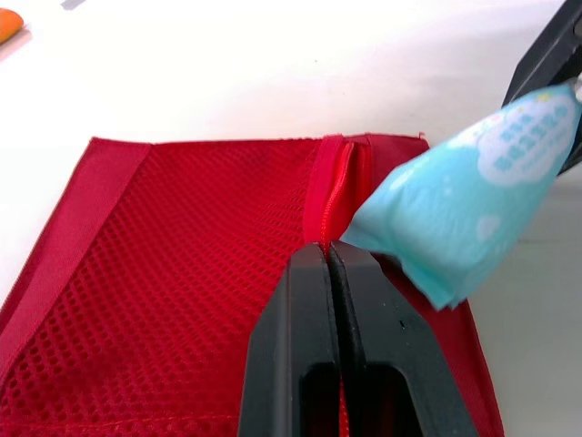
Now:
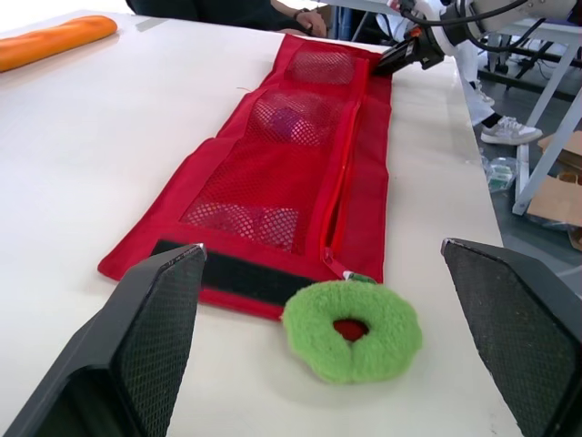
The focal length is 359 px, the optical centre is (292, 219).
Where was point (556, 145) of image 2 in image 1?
out of view
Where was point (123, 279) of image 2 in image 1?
on the gripper
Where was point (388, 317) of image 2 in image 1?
out of view
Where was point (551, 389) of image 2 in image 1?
on the gripper
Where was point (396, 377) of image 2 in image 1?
out of view
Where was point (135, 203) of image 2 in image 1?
out of view
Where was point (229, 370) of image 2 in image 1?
out of view
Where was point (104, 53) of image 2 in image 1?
[8, 83]
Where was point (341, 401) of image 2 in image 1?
out of view
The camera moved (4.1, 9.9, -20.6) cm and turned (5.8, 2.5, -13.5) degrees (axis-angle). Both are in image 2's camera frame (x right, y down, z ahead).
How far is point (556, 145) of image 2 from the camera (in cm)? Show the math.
Match in image 1: out of view, so can't triangulate
Estimated depth ≈ 123.9 cm
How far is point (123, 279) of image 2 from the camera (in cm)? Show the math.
Match in image 1: it moves with the camera, so can't triangulate
Estimated depth ≈ 7.5 cm
